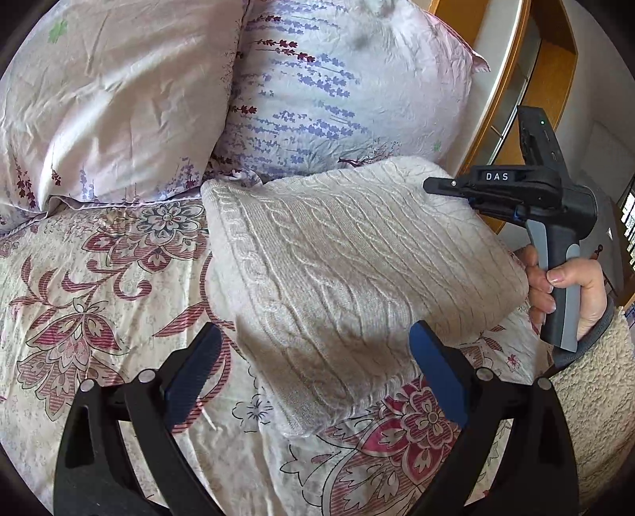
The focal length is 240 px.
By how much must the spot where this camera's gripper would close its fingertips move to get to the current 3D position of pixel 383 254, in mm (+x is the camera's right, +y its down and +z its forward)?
(45, -38, 28)

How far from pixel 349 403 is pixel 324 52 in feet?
1.012

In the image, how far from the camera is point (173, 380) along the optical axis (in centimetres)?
6.5

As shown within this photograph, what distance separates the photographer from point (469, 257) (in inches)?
6.69

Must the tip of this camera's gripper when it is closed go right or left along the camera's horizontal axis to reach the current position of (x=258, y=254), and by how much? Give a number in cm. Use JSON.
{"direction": "left", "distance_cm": 3.3}

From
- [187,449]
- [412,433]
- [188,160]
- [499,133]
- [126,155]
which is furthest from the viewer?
[499,133]

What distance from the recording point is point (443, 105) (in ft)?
0.903

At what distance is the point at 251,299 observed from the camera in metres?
0.120

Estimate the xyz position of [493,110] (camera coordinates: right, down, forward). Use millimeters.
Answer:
(537, -451, 486)

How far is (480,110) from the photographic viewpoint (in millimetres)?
483

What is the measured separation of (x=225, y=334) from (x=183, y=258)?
76mm

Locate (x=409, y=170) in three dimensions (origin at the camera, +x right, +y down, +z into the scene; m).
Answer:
(0.106, -0.101, 0.250)

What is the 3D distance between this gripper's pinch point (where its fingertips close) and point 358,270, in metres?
0.040

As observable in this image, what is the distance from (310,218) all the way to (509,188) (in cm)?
15.7

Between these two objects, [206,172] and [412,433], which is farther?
[206,172]

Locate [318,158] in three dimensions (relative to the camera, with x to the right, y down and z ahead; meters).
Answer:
(0.003, -0.125, 0.285)

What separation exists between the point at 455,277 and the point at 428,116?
0.840ft

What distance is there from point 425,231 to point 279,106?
19.9 centimetres

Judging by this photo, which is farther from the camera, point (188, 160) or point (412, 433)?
point (188, 160)

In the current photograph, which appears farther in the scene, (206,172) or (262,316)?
(206,172)

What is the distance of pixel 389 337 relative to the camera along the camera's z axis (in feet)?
0.406

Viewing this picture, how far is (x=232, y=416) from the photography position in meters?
0.105

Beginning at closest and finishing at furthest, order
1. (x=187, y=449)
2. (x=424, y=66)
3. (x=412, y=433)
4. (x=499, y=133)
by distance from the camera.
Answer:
(x=187, y=449) < (x=412, y=433) < (x=424, y=66) < (x=499, y=133)

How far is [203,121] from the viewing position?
0.607 ft

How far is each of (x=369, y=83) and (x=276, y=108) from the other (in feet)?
0.373

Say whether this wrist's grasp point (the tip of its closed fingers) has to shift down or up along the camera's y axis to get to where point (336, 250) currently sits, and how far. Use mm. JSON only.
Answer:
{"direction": "up", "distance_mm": 40}

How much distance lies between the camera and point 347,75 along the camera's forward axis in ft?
0.711
